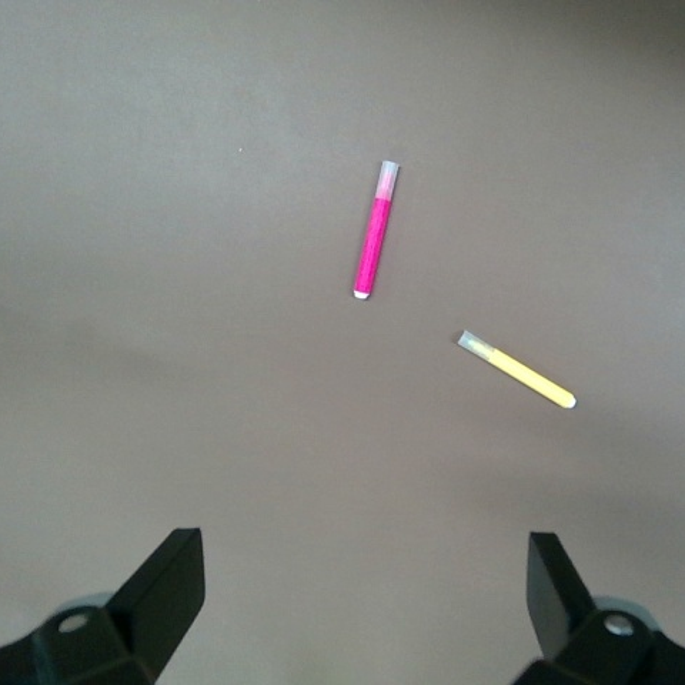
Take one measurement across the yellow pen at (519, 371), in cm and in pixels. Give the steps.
Real size ≈ 13.4 cm
Opposite edges: (461, 337), (574, 404)
Size in pixels = √((574 - 461)² + (404 - 337)²) = 131 px
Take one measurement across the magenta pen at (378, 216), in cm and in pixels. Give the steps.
Real size ≈ 13.6 cm
Opposite edges: (360, 299), (391, 161)
Size in pixels = √((391 - 360)² + (299 - 161)²) = 141 px
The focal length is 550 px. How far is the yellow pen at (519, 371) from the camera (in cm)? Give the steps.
Depth = focal length × real size / size in pixels = 550 × 13.4 / 131 = 56.3 cm
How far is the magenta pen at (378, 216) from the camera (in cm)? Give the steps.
Depth = focal length × real size / size in pixels = 550 × 13.6 / 141 = 53.0 cm
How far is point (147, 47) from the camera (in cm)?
52.4
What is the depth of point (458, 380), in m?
0.564
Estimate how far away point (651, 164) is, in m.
0.522
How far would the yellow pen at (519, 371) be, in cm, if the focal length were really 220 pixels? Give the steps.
Depth = focal length × real size / size in pixels = 220 × 13.4 / 131 = 22.5 cm
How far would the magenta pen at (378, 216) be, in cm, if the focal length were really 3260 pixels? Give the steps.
Depth = focal length × real size / size in pixels = 3260 × 13.6 / 141 = 314.4 cm
